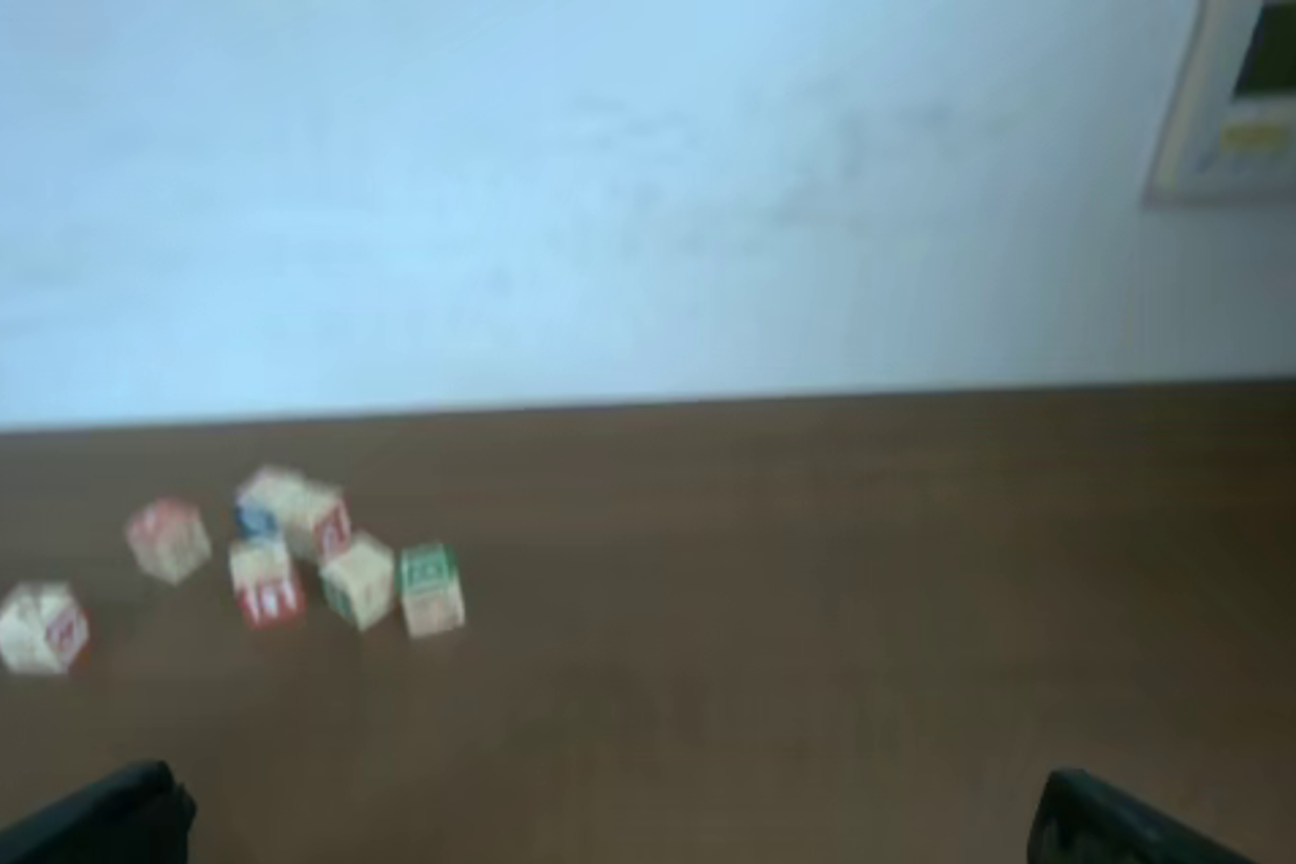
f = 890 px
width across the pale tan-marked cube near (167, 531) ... 4.0 cm
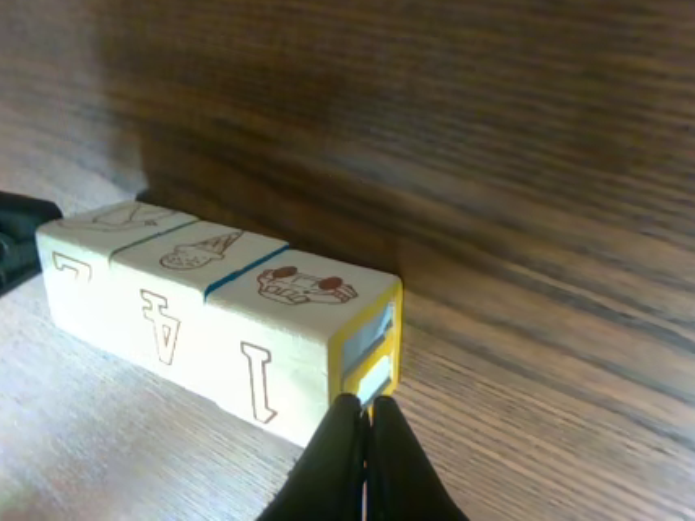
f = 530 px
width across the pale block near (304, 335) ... 4.3 cm
